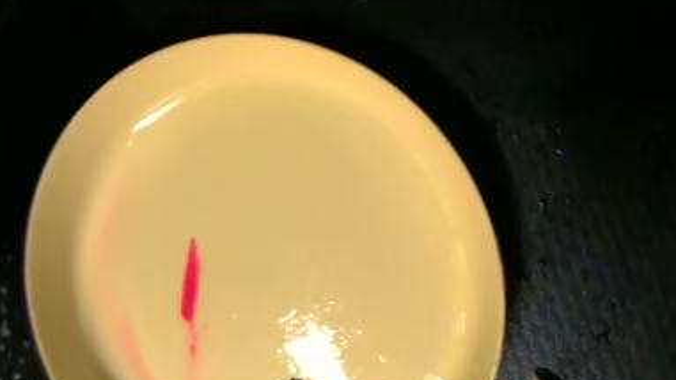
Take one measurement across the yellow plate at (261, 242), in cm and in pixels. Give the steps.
Actual span ≈ 18.5 cm
Edge pixels: (29, 231), (503, 323)
Span in the image = sqrt((503 - 29)^2 + (323 - 231)^2) = 483 px
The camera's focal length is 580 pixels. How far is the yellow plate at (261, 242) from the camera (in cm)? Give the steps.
Depth = focal length * actual span / span in the image = 580 * 18.5 / 483 = 22.2 cm
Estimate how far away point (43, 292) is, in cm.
22.8
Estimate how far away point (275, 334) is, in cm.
22.3
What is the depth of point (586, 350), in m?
0.20
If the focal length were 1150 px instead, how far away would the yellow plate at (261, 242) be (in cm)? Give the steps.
Depth = focal length * actual span / span in the image = 1150 * 18.5 / 483 = 44.0 cm
